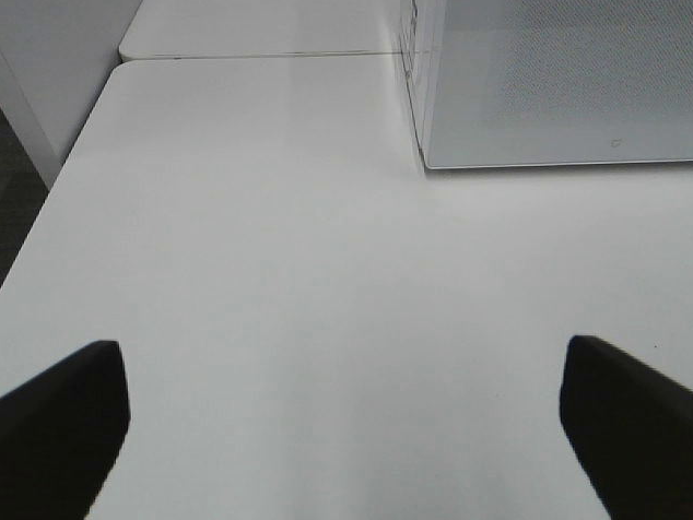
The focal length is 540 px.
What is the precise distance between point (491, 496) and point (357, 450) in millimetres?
72

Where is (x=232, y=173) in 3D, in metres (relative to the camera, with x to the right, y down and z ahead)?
(-0.100, -0.076, 0.468)

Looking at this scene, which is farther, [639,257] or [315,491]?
[639,257]

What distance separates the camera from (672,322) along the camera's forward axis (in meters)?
0.341

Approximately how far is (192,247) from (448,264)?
0.192 metres

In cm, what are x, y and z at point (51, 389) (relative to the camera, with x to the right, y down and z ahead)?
(-5.0, 2.2, 9.4)

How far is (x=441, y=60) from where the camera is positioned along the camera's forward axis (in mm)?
376

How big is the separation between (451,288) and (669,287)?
0.139 m

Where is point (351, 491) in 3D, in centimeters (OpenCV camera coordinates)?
(0.3, 12.0, 28.9)

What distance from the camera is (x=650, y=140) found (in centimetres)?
41.7

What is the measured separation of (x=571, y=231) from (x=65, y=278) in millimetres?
370

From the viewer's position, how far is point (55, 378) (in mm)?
98

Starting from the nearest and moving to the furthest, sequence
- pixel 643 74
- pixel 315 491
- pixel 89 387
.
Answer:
pixel 89 387, pixel 315 491, pixel 643 74

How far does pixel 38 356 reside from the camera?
0.353m

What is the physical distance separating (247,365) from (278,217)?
0.434ft

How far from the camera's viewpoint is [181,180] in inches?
18.29

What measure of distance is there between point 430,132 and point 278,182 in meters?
0.134

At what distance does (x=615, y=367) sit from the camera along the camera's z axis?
103 mm

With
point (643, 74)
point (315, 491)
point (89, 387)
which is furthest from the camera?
point (643, 74)

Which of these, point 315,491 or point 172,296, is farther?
point 172,296

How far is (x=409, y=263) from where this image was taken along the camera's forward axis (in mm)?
391

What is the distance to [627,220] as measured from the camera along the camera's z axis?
1.313ft
